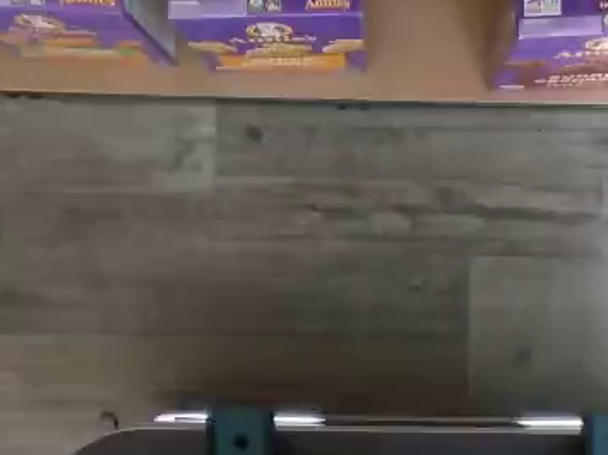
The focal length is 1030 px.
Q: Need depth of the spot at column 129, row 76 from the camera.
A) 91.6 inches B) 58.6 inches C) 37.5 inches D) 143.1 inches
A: C)
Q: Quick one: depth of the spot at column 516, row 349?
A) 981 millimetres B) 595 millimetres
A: A)
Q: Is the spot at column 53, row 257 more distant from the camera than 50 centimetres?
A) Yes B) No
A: A)
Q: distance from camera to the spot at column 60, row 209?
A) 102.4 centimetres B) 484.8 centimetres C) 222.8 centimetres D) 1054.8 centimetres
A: A)
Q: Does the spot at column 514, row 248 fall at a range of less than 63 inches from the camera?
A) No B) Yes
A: B)
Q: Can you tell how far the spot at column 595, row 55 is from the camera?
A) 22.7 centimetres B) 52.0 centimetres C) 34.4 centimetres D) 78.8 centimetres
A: D)
